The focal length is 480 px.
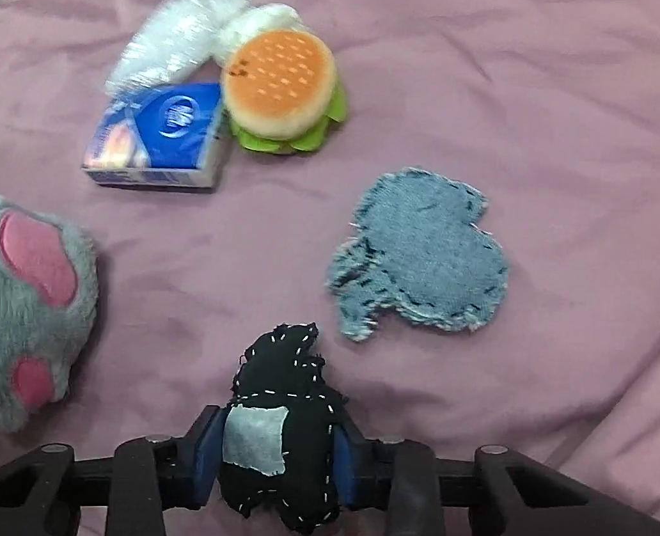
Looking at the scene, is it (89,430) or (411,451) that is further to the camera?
(89,430)

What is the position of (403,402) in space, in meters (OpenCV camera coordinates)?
(0.026, 0.046, 0.160)

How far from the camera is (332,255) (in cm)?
18.8

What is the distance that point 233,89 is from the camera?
193 mm

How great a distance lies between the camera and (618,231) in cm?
17.0

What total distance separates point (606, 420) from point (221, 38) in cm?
24.0

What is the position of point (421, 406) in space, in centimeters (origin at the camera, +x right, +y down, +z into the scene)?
(3.2, 4.7, 15.8)

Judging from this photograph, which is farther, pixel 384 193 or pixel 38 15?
pixel 38 15

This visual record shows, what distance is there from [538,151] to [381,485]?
15.8 centimetres

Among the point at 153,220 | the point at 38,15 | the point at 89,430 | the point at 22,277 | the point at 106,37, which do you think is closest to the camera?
the point at 22,277

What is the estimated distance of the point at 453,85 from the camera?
21.0 cm

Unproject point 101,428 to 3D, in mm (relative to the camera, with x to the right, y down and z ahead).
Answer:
(-97, 69, 180)

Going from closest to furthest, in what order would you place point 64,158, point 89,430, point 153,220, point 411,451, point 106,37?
point 411,451
point 89,430
point 153,220
point 64,158
point 106,37

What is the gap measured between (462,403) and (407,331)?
0.107ft

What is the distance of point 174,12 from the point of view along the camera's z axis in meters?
0.23

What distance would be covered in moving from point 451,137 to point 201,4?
153mm

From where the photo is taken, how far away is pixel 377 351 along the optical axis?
0.555ft

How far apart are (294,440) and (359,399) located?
0.153ft

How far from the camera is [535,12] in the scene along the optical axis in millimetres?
225

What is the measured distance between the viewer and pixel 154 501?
0.217 ft

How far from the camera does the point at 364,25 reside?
0.782 ft

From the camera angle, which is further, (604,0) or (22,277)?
(604,0)

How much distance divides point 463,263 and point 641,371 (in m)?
0.08
